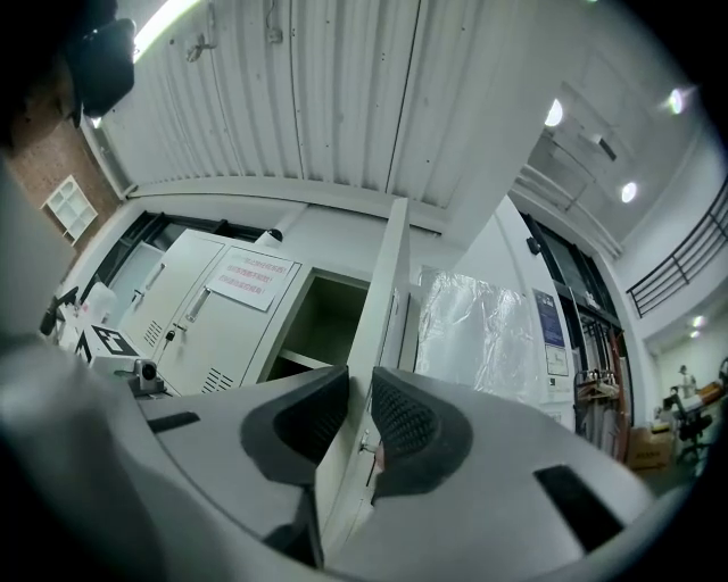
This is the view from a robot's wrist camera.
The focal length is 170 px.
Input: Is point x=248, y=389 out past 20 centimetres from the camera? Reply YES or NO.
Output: NO
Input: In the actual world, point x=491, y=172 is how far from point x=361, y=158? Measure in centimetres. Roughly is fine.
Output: 87 centimetres
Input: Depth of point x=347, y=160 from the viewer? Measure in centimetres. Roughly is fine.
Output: 114 centimetres
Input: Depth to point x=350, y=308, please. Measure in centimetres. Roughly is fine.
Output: 60 centimetres
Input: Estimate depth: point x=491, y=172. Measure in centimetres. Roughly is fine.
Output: 71 centimetres
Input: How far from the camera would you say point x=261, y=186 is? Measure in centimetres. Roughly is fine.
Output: 131 centimetres
